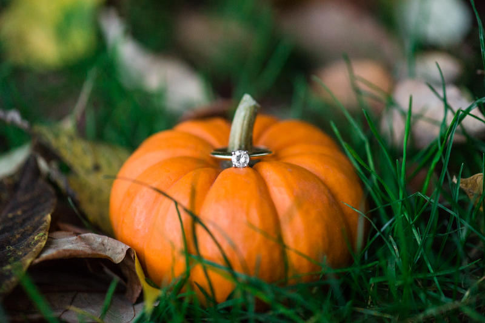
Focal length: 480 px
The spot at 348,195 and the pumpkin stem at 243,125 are 40 millimetres apart.
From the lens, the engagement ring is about 143 millimetres away.
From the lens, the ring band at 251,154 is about 149 millimetres away.
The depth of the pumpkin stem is 155 millimetres.
